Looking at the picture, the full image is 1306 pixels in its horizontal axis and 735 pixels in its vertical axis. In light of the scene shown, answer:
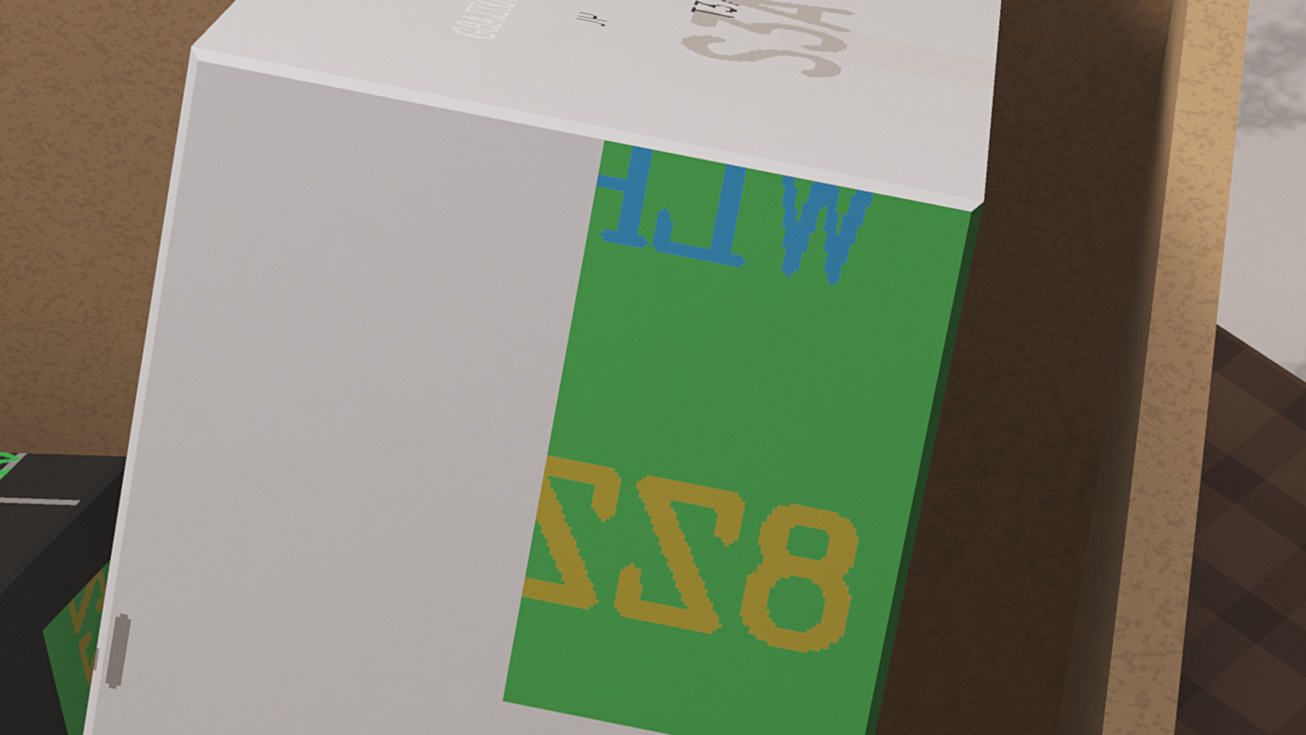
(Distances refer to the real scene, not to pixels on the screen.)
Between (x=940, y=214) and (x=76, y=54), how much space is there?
23.3 centimetres

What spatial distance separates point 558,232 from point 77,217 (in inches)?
9.38

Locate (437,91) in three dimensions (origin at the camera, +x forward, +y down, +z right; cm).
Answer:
(37.3, -2.2, -1.7)

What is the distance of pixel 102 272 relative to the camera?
608 millimetres

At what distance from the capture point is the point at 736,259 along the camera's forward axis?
0.372 m

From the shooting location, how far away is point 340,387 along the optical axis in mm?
378

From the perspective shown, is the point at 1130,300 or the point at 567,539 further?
the point at 1130,300

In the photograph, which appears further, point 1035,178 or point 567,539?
point 1035,178

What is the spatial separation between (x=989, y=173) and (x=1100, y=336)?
1.17 inches

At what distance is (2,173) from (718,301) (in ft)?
0.794

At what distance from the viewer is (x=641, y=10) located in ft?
1.375

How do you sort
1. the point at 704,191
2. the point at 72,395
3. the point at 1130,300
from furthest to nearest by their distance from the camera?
the point at 72,395
the point at 1130,300
the point at 704,191

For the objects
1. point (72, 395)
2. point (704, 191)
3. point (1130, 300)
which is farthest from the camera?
point (72, 395)

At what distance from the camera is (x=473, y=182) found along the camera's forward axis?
0.373 meters

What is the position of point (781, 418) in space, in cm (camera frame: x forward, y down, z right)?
(37.5, 0.4, 1.0)

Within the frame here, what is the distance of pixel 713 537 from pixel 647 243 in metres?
0.024

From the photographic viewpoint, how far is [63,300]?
613 millimetres

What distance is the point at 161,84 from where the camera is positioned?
0.583 meters

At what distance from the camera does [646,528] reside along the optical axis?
378 millimetres

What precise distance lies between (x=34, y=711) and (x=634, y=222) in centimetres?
22.9

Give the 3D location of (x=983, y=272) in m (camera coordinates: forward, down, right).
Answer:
(0.584, -0.012, 0.041)

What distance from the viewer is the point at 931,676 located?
639 mm

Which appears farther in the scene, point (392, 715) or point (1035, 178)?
point (1035, 178)
